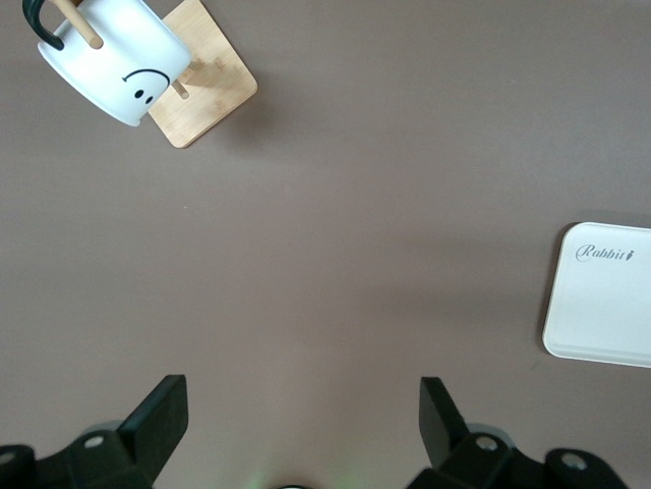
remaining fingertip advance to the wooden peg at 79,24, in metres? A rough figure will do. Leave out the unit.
0.13
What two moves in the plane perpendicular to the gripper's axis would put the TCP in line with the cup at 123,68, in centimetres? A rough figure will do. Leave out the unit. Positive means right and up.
-16, 20
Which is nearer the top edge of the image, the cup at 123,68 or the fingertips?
the cup at 123,68
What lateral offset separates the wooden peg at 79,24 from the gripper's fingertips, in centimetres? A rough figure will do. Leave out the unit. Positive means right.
-17
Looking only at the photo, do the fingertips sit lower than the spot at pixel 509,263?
yes
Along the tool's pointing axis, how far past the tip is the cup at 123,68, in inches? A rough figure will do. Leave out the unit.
7
